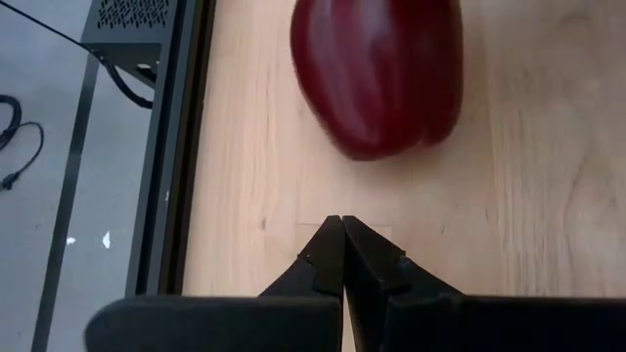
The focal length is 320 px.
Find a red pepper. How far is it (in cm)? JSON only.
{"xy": [380, 72], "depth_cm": 11.1}
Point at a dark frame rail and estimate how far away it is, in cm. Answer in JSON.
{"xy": [172, 147], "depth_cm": 17.0}
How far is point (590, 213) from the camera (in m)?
0.136
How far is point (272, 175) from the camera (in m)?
0.173
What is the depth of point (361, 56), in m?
0.111
